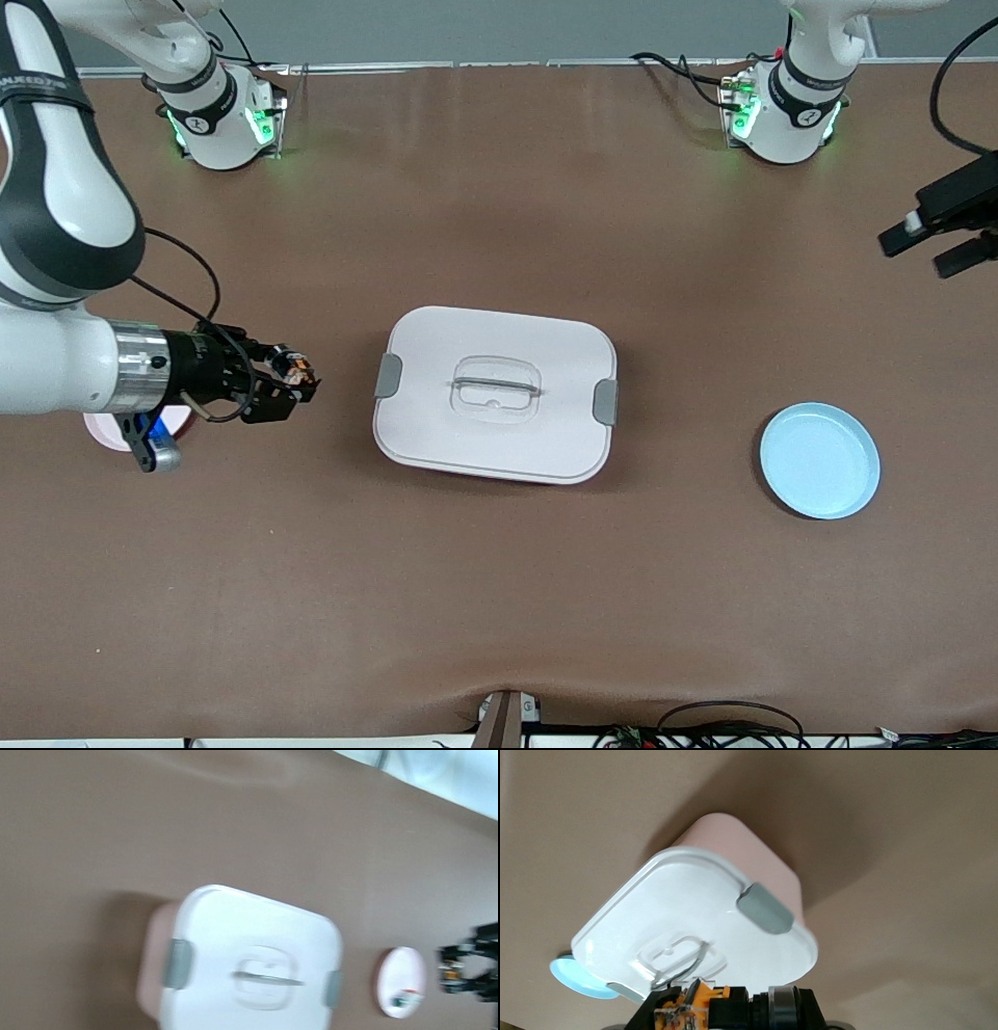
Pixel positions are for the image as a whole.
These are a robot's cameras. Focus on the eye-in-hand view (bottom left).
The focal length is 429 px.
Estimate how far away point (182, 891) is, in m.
0.739
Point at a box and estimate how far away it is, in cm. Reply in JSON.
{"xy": [250, 969], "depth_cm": 63.8}
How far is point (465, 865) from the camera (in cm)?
125.2
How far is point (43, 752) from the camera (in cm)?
59.6
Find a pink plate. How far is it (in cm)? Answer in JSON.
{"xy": [400, 983], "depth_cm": 110.0}
